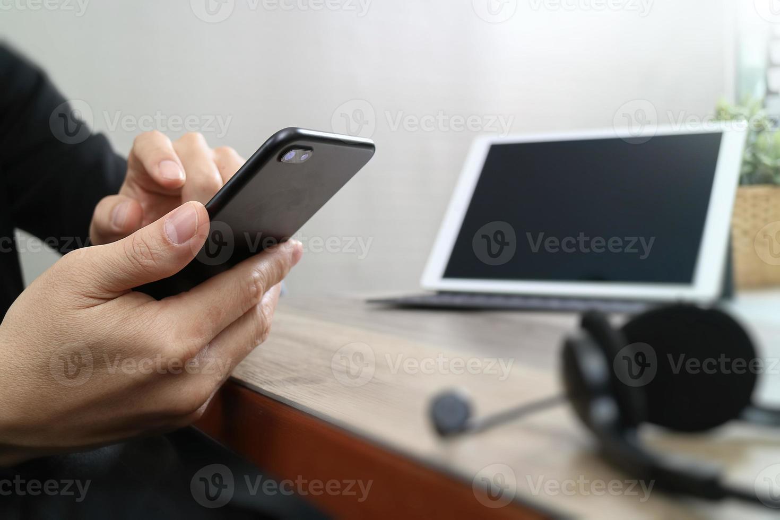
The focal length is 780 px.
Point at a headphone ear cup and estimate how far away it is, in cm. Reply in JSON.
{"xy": [694, 365], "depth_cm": 36.3}
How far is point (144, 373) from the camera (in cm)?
45.3
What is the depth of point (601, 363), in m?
0.34
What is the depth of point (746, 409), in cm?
36.3
